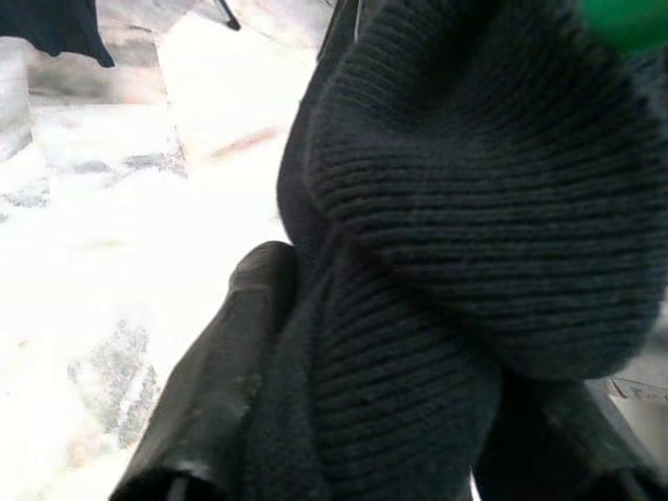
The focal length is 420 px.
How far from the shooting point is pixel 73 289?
76.6cm

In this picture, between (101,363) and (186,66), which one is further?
(186,66)

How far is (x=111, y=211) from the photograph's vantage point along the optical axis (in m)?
0.850

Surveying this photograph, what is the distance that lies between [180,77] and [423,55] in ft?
3.722

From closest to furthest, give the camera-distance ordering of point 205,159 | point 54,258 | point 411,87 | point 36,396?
point 411,87
point 36,396
point 54,258
point 205,159

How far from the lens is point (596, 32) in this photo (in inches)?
2.39

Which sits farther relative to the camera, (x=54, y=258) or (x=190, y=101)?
(x=190, y=101)

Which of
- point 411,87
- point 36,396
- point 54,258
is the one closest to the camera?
point 411,87

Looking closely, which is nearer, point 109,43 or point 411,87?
point 411,87

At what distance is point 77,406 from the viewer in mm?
681

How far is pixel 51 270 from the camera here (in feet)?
2.542

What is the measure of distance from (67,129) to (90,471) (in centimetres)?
69.9

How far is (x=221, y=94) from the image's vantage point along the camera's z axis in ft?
3.395

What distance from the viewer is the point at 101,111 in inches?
37.67

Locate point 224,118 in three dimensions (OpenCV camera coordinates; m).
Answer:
(-0.265, -0.325, 1.003)

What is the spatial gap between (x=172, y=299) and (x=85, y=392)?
0.674 ft

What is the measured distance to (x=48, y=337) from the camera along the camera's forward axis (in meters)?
0.721

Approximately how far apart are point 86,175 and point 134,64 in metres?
0.348

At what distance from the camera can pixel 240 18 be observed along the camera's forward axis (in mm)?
1171

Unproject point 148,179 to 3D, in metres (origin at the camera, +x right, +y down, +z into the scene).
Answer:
(-0.399, -0.162, 0.897)

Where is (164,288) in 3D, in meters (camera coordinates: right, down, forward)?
(-0.325, 0.064, 0.798)

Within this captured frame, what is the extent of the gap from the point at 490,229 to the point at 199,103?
108.1cm

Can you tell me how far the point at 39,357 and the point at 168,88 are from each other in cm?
66.2
